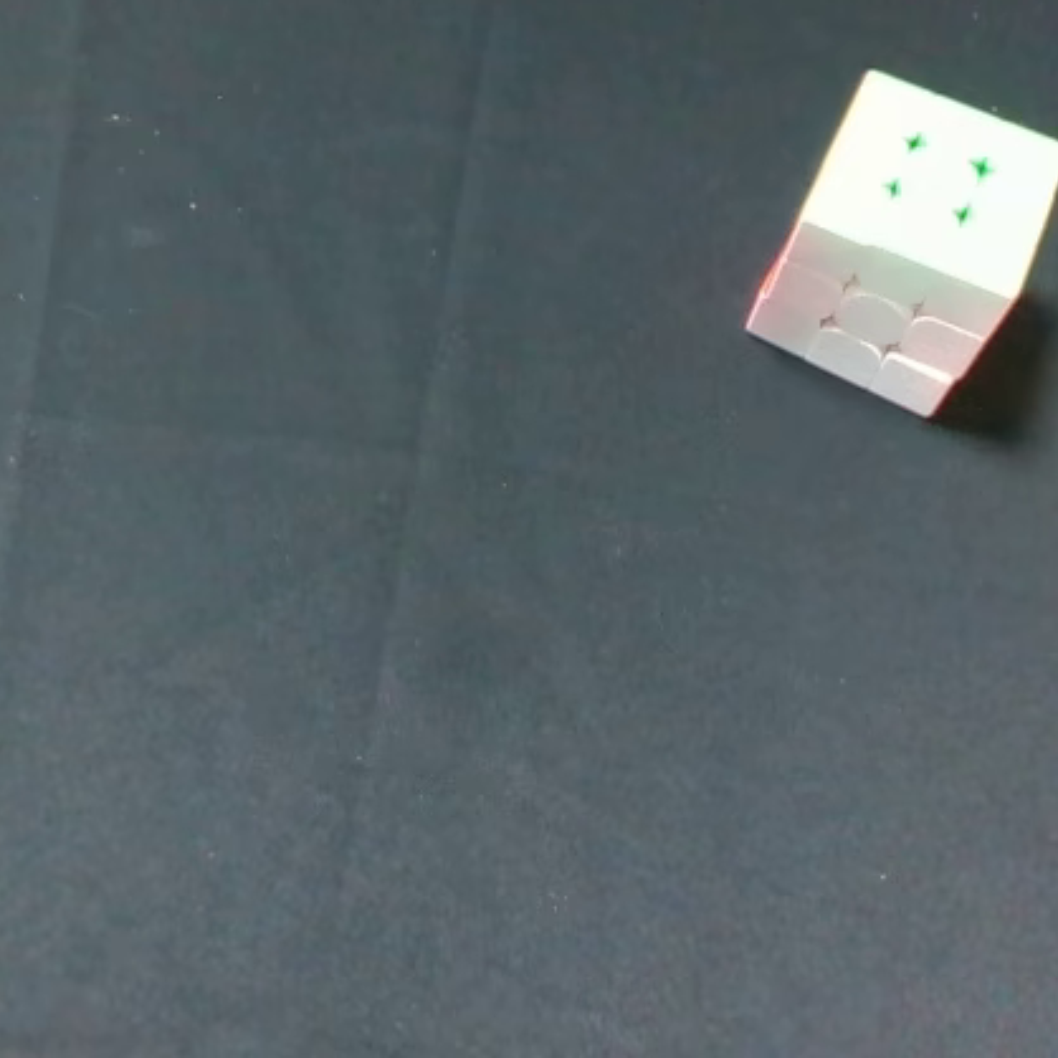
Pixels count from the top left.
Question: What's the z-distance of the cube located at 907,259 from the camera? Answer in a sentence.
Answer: The cube located at 907,259 has a depth from the camera of 37.6 cm.

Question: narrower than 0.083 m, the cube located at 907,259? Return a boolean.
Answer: true

